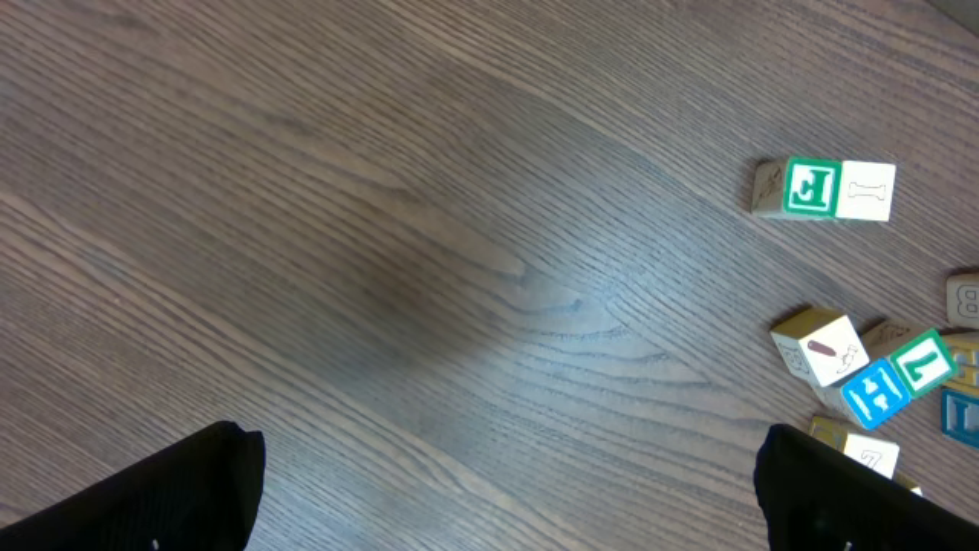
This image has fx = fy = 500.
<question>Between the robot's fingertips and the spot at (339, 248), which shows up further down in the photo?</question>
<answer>the robot's fingertips</answer>
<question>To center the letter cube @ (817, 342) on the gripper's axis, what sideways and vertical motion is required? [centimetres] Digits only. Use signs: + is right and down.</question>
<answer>(17.9, 7.9)</answer>
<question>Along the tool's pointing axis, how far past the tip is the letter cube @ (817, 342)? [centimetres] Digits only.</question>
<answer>15.6</answer>
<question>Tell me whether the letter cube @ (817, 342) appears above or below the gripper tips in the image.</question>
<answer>above</answer>
